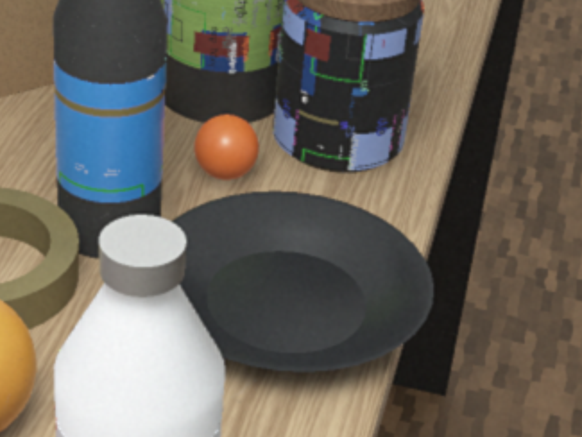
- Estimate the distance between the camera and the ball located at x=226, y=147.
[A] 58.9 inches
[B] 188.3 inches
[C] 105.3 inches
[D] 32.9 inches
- D
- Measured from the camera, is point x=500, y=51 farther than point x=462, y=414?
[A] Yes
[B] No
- B
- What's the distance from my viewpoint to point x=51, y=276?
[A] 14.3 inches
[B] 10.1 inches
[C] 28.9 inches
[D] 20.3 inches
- C
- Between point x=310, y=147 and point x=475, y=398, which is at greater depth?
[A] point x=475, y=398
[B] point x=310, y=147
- A
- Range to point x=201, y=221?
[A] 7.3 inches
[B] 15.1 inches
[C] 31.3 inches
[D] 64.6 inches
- C
